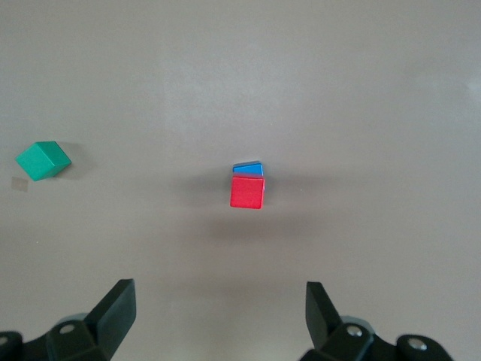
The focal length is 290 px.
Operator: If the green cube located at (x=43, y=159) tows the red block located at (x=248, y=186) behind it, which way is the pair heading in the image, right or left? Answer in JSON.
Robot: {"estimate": "left"}
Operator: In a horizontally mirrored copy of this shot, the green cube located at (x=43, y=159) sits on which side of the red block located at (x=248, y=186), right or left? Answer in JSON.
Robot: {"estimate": "right"}
